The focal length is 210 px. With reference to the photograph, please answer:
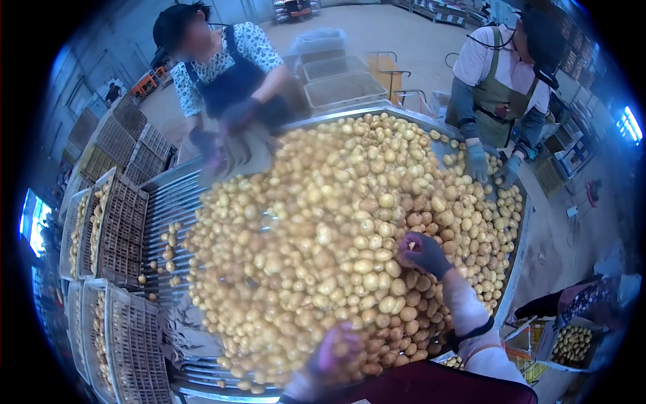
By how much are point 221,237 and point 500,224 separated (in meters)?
0.995

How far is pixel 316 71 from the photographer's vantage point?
1422 mm

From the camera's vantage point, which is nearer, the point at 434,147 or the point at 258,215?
the point at 258,215

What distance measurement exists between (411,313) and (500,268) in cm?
35.4

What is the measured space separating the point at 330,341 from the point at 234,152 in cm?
64.2

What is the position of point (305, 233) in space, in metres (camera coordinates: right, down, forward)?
(-0.085, 0.077, 0.588)

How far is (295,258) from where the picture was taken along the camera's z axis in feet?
1.821

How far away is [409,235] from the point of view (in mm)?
463

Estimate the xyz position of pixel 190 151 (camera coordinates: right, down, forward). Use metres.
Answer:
(-1.415, -0.545, 1.607)

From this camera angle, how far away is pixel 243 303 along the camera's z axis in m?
0.519

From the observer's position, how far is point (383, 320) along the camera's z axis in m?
0.460

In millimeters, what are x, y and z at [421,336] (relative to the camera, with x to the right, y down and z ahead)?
(241, 358, 451)

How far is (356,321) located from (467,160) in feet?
2.219

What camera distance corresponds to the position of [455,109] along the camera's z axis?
0.647 meters

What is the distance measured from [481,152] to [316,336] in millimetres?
808

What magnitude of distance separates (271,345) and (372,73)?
1.615 m

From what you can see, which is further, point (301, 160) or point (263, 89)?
point (301, 160)

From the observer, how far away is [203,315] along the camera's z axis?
530 mm

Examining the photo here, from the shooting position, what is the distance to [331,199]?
24.65 inches

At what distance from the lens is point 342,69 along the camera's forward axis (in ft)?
4.562
